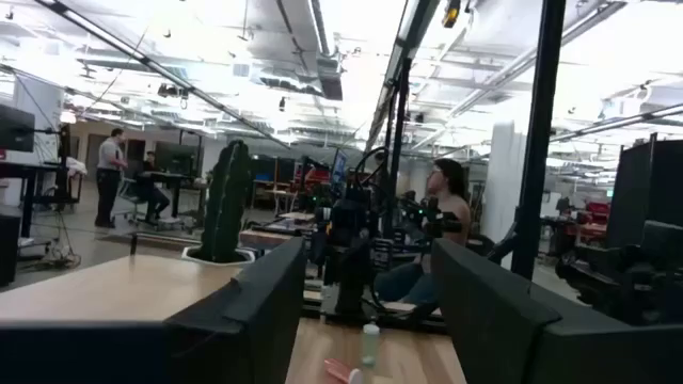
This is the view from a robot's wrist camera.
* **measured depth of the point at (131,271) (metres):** 0.45
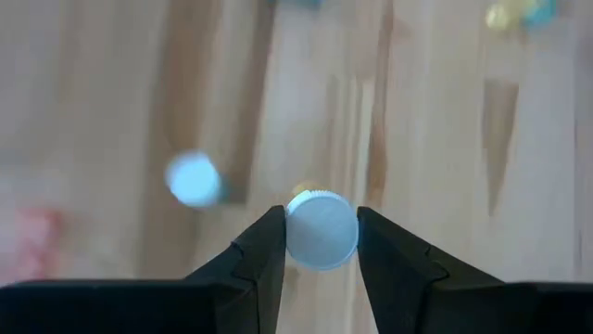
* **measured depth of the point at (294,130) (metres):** 0.24
